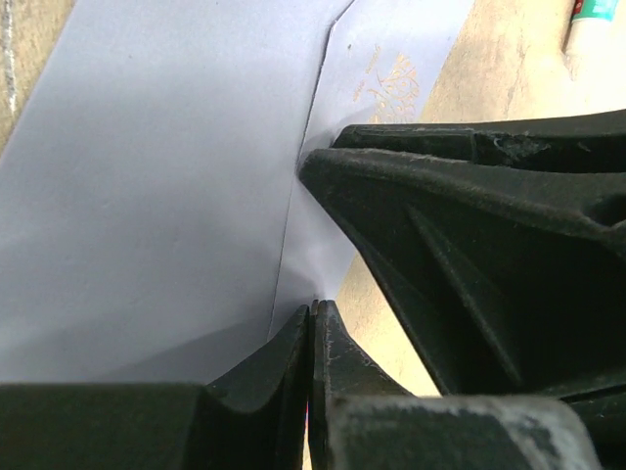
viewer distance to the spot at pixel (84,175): 91 mm.
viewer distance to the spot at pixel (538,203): 74 mm.
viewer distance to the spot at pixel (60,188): 89 mm.
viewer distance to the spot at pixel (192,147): 105 mm.
